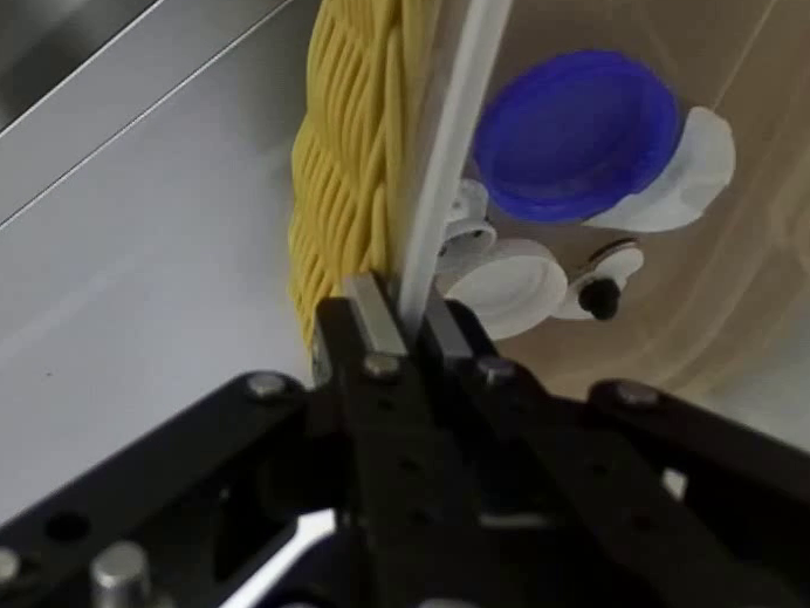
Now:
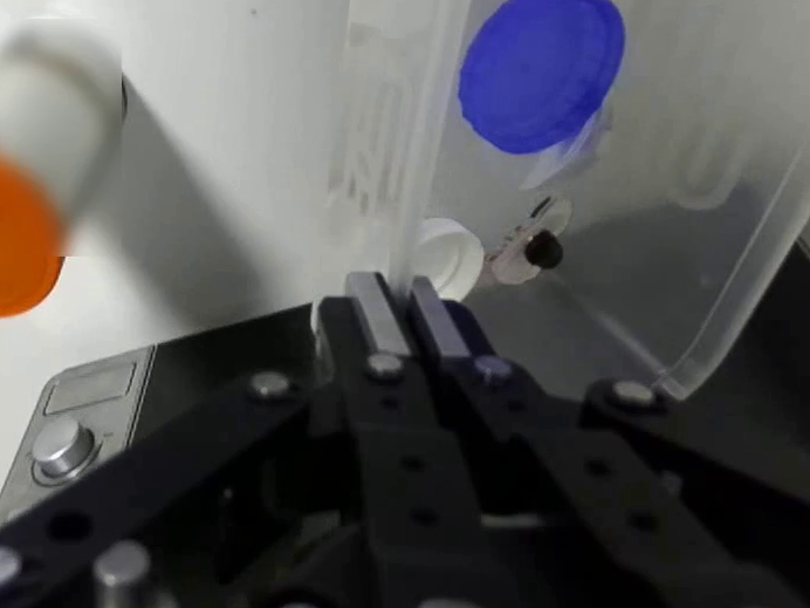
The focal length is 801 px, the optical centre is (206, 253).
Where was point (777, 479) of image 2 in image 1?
on the gripper
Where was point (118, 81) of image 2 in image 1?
out of view
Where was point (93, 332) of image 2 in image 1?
out of view
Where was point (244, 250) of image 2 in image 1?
out of view
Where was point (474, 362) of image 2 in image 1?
on the gripper
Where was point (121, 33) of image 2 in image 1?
out of view
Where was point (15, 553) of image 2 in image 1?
on the gripper
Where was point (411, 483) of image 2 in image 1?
on the gripper
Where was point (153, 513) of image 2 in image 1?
on the gripper
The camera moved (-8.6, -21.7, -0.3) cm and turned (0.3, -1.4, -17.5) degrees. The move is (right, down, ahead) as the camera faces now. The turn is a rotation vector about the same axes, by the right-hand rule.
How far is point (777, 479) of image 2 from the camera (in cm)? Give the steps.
In image 1: it moves with the camera, so can't triangulate
Depth ≈ 10.2 cm
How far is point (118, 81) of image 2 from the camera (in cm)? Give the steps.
In image 1: out of view, so can't triangulate
Depth ≈ 39.9 cm
